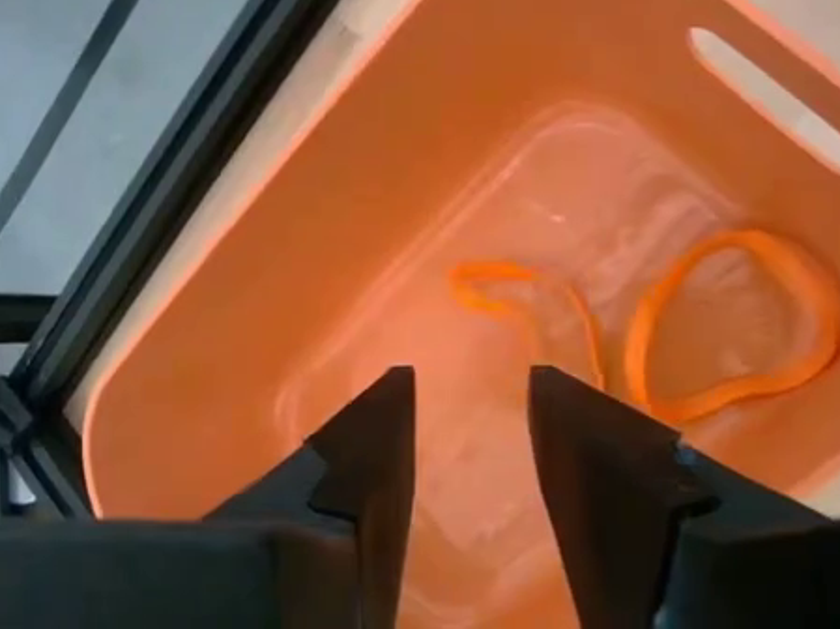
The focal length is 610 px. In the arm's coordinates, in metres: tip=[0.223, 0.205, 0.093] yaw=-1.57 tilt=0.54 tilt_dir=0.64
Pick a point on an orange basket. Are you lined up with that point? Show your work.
Orange basket: at (534, 139)
Spot straight below the gripper: (549, 376)
Error right in the image ~ -0.003 m
Error up in the image ~ 0.080 m
Image right, in the arm's axes = (cos(yaw), sin(yaw)) = (cos(-1.57), sin(-1.57)) = (0.001, -1.000)
Image up, in the arm's axes = (-sin(yaw), cos(yaw)) = (1.000, 0.001)
Move = error right * image right + error up * image up = -0.003 * (0.001, -1.000) + 0.080 * (1.000, 0.001) = (0.080, 0.003) m
Goal = tip + move = (0.223, 0.205) + (0.080, 0.003) = (0.303, 0.208) m
Length of the move = sqrt(0.080**2 + 0.003**2) = 0.080 m
Lined up (within 0.02 m)? 0.080 >= 0.02, so no
